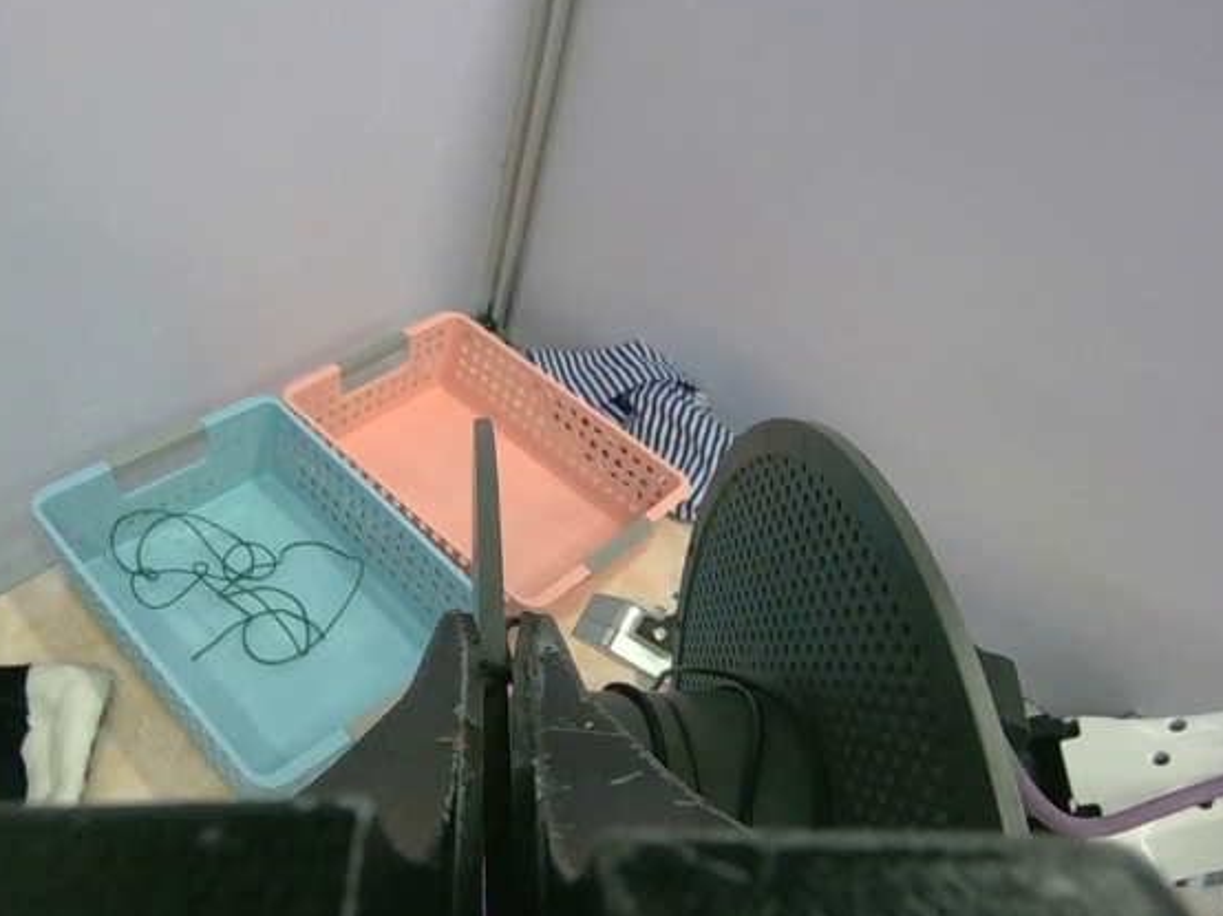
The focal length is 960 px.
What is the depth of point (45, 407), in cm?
70.6
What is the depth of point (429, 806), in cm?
7.5
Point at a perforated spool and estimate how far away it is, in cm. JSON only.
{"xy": [815, 612], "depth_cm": 17.0}
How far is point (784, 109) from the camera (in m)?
0.77
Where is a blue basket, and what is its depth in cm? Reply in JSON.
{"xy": [250, 471], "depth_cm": 82.1}
